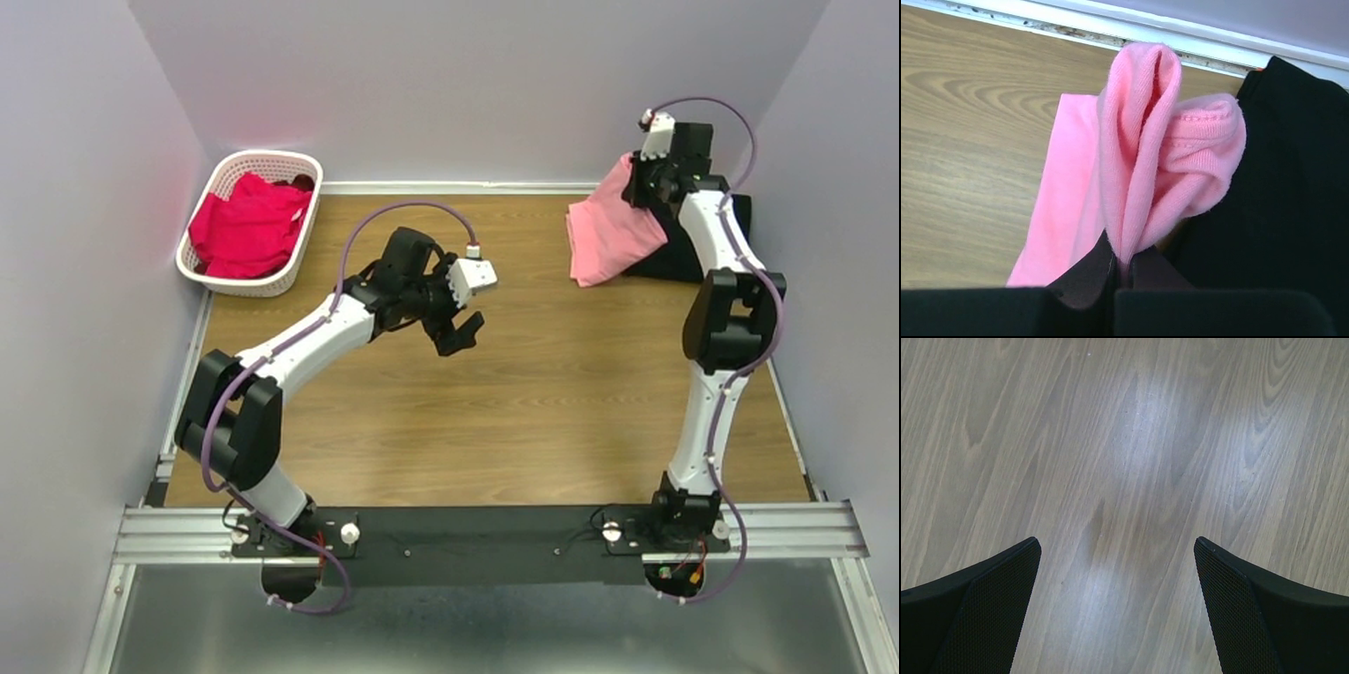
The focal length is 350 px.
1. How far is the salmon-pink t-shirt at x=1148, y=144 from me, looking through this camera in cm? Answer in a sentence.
Its depth is about 9.6 cm.
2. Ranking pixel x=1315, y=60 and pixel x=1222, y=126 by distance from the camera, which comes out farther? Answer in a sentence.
Pixel x=1315, y=60 sits farther back.
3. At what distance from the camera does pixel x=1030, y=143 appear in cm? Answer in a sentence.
I'd estimate 29.7 cm.
